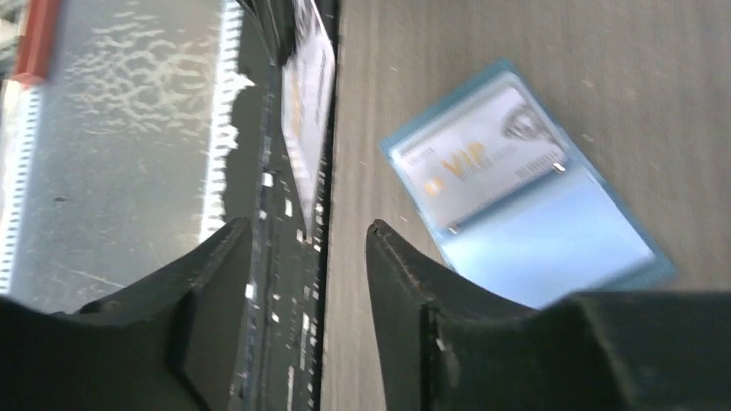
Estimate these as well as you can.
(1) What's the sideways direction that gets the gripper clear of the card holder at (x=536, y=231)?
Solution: left
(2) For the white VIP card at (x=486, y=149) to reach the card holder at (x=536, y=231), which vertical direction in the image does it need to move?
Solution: down
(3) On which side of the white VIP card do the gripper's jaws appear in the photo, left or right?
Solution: left
